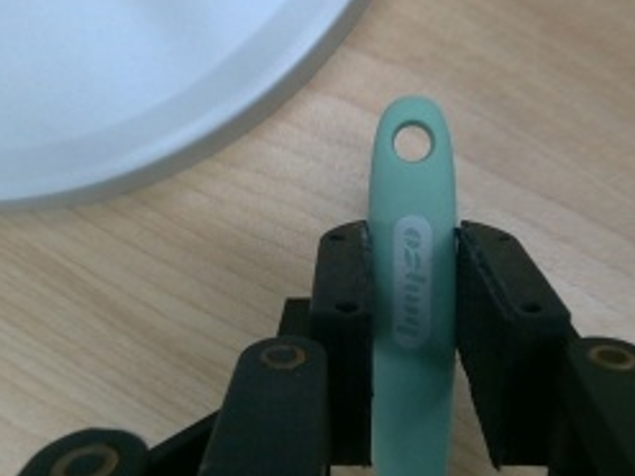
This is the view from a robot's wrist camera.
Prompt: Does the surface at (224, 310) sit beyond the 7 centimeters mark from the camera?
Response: Yep

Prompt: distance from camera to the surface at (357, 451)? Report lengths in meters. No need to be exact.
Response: Maybe 0.08 meters.

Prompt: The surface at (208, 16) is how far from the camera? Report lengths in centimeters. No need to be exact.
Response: That's 13 centimeters.

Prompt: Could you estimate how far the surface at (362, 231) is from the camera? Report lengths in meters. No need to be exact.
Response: The camera is 0.10 meters from the surface at (362, 231).

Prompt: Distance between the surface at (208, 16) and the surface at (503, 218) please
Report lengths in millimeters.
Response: I get 85 millimeters.

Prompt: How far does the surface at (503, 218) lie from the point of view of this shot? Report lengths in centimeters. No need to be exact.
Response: 13 centimeters from the camera.

